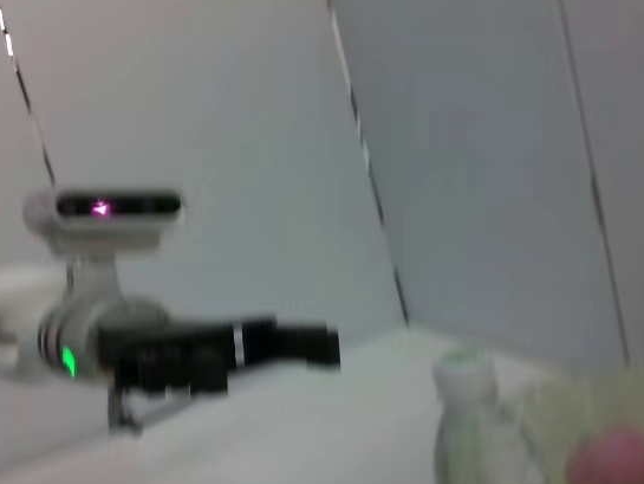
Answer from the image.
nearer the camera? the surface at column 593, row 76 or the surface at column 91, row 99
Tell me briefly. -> The surface at column 593, row 76.
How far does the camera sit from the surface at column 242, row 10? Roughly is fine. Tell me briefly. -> Approximately 90 centimeters.
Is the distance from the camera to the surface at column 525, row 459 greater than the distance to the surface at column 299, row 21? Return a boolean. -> False
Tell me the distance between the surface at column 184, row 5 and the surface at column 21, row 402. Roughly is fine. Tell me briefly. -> Approximately 51 centimeters.
